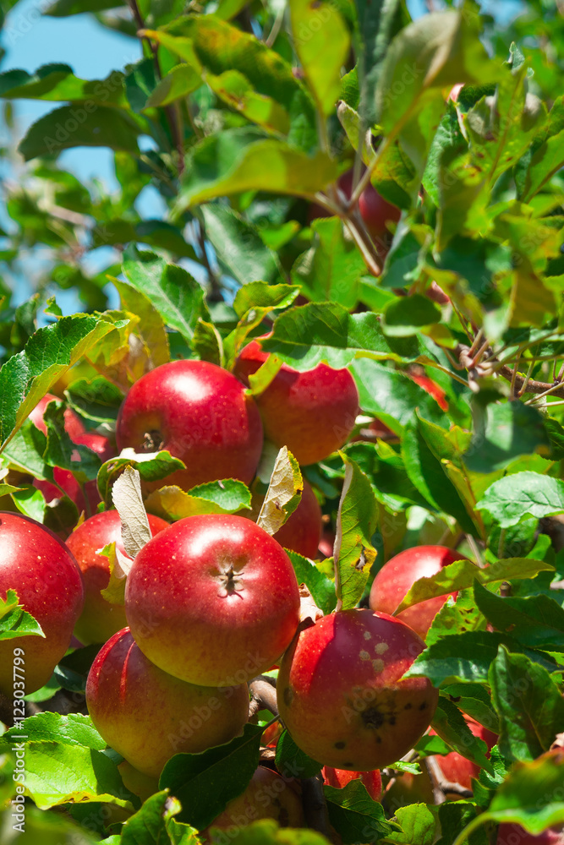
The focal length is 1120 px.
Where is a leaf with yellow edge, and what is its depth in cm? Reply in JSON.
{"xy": [354, 535], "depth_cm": 52.3}
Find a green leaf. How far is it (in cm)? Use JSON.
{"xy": [250, 169], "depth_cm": 41.1}
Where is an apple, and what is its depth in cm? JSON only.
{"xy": [213, 600], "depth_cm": 48.6}
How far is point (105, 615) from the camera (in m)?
0.596
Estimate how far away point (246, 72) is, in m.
0.454
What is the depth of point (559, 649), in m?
0.515
